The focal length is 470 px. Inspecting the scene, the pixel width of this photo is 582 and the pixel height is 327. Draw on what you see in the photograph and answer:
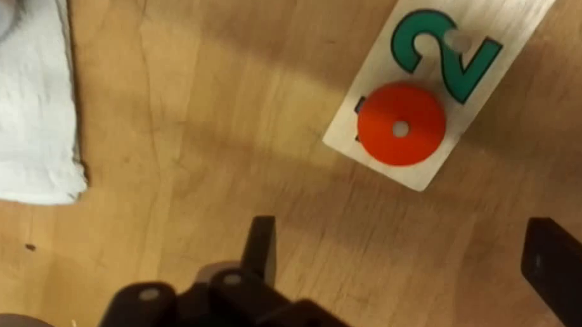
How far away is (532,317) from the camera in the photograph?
0.789 feet

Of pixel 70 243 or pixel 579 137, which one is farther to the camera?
pixel 70 243

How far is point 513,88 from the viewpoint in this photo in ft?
0.657

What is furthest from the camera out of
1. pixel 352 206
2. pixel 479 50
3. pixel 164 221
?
pixel 164 221

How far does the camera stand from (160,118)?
9.16 inches

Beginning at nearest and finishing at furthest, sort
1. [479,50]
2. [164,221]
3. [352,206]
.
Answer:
1. [479,50]
2. [352,206]
3. [164,221]

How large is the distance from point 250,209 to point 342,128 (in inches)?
2.59

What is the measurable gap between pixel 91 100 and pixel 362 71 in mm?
133

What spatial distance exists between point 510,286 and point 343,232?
0.091 metres

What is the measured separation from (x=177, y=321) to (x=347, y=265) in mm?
150

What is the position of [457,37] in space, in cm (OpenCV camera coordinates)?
(7.0, -5.4, 19.4)

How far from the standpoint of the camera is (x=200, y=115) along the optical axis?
0.228 meters

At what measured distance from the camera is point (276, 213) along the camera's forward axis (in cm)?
24.2

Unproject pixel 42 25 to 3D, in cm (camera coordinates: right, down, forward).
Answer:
(-11.1, -6.2, 21.6)

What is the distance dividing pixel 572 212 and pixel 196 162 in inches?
7.29

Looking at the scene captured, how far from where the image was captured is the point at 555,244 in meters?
0.134

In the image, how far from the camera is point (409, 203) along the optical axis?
228mm

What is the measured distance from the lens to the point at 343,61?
0.208 meters

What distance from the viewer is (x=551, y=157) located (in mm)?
208

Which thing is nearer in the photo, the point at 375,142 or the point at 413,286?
the point at 375,142

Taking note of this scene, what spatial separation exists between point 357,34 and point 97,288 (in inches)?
8.17

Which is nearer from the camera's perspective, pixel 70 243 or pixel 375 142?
pixel 375 142

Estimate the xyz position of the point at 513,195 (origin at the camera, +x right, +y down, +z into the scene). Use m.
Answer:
(0.107, 0.015, 0.218)
